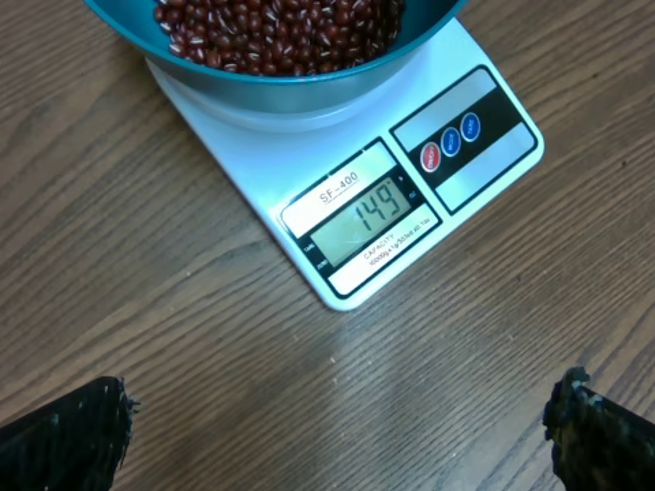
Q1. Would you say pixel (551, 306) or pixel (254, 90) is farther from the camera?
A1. As for pixel (551, 306) and pixel (254, 90), the farther away is pixel (551, 306).

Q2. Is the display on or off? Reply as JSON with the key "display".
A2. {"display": "on"}

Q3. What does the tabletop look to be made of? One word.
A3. Wood

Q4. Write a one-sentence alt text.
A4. A teal bowl of dark red beans sits on a white digital kitchen scale on a brown wood-grain table.

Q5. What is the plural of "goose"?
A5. It's "geese".

